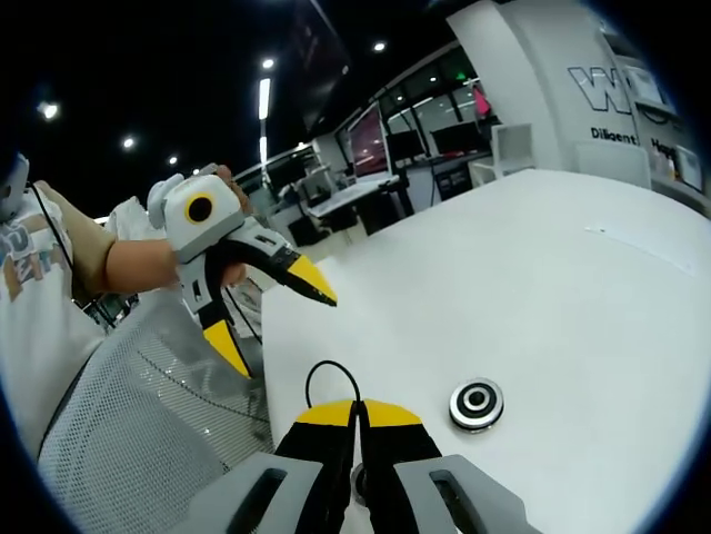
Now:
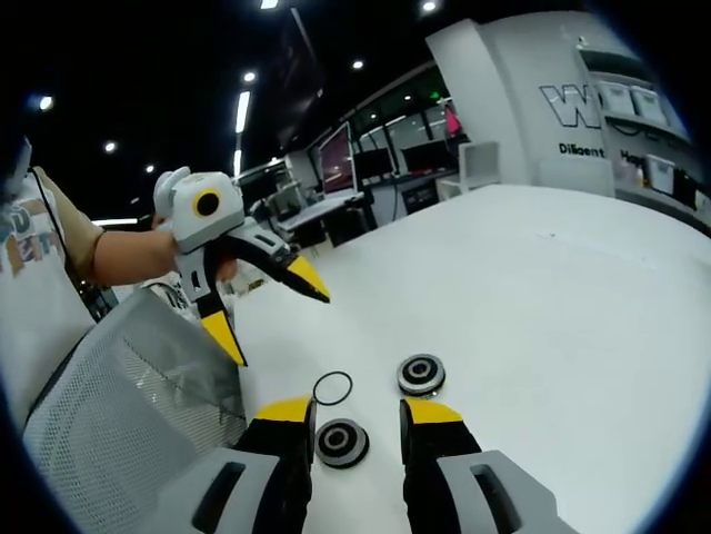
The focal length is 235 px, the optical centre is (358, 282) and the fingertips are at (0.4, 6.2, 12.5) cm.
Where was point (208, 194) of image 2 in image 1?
[199, 199]
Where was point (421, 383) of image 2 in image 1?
[478, 416]
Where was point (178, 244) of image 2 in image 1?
[175, 254]
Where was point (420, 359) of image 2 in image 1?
[476, 386]
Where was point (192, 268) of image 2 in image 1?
[193, 277]
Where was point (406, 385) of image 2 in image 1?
[459, 418]
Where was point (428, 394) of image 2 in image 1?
[483, 427]
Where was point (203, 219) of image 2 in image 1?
[198, 226]
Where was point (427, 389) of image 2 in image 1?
[484, 424]
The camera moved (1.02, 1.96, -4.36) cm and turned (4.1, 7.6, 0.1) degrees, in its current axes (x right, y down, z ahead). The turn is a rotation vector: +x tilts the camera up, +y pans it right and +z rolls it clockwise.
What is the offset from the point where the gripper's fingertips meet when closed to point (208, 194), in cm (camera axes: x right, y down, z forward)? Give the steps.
Same point in image 1: (199, 199)
Lens distortion: too large to triangulate
Depth by eye ≈ 17.1 cm
Right of the camera ≈ -13.6 cm
Down from the camera ≈ -8.0 cm
Offset = (right, down, depth) − fingertips = (-13.6, -8.0, 17.1) − (0.4, 6.2, 12.5) = (-14.0, -14.2, 4.6) cm
Would closing now pinch that exact spot? no
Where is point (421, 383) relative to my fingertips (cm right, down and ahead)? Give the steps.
Same point in image 1: (478, 416)
Lens distortion: too large to triangulate
Depth by eye ≈ 17.5 cm
Right of the camera ≈ 5.2 cm
Down from the camera ≈ 8.2 cm
Offset = (right, down, depth) − fingertips = (5.2, 8.2, 17.5) − (0.4, 6.2, 12.5) = (4.8, 2.0, 5.0) cm
Would closing now pinch that exact spot? no
